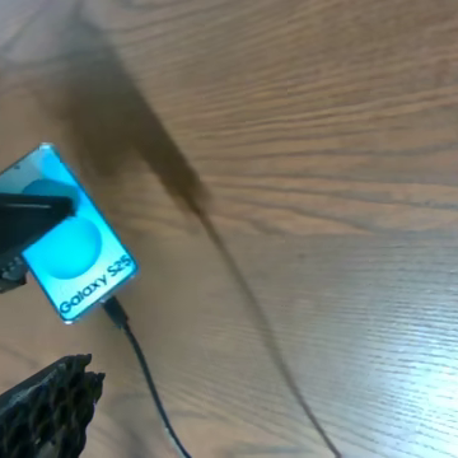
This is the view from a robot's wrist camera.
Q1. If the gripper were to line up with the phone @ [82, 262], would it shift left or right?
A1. left

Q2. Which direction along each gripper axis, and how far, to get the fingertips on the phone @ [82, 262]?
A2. 6.1 inches left / 3.4 inches down / 8.1 inches forward

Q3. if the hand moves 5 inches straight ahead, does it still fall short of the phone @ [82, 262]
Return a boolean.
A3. true

